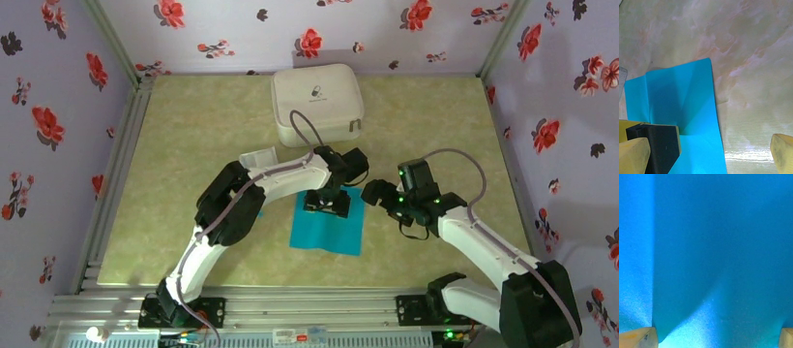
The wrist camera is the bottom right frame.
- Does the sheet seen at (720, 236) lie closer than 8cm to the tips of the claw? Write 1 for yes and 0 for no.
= 1
